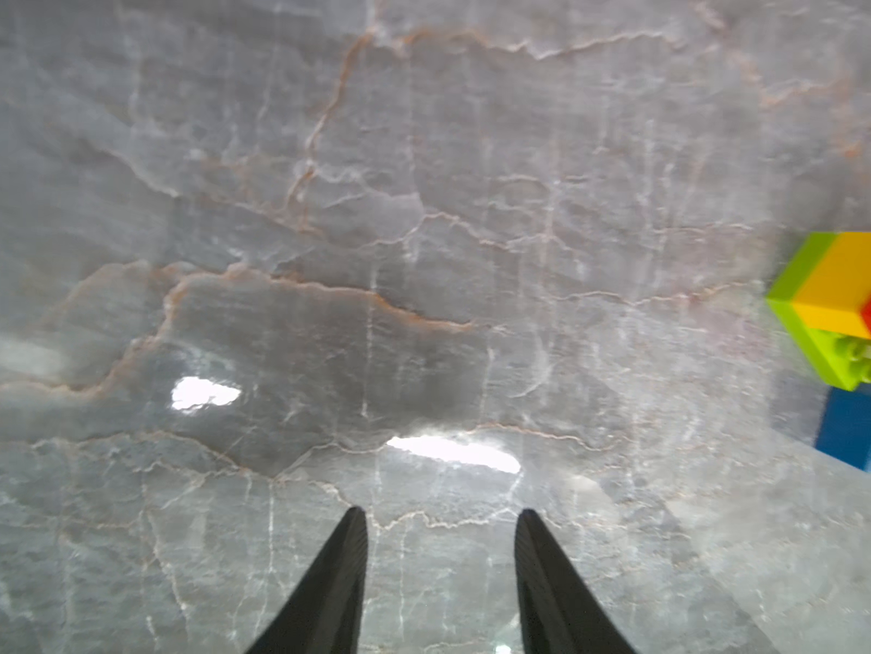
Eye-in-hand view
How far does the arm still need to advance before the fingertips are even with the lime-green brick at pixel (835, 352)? About 66 mm.
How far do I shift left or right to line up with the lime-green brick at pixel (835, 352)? Right: 164 mm.
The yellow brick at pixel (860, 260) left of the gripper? No.
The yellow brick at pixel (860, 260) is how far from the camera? About 129 mm.
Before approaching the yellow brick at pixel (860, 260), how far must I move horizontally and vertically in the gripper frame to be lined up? Right: 151 mm and up: 49 mm.
